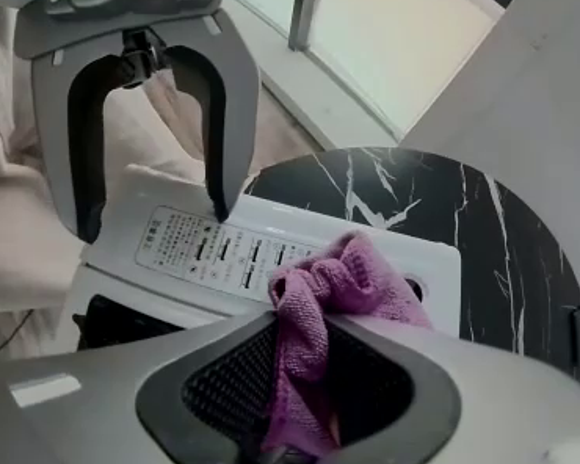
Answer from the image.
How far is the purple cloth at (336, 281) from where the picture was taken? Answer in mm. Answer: 115 mm
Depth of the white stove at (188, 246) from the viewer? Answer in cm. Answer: 13.9 cm
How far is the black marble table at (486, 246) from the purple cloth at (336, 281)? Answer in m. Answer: 0.279 m
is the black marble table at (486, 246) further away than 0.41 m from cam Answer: no
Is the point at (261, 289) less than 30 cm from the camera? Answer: yes
